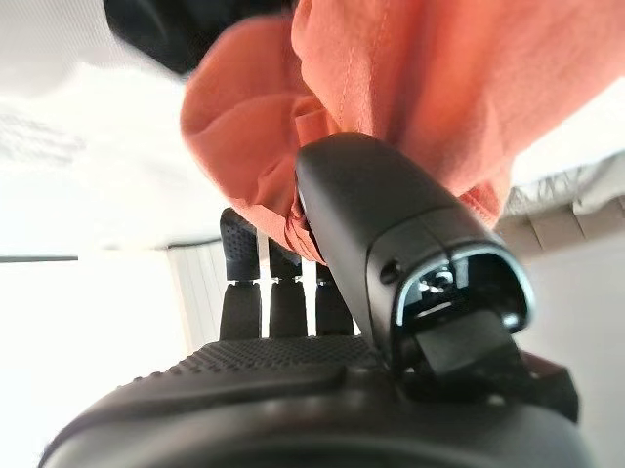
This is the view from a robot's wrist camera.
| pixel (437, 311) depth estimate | 5 cm |
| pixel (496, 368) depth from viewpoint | 5 cm |
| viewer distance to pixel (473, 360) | 5 cm |
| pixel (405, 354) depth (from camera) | 5 cm |
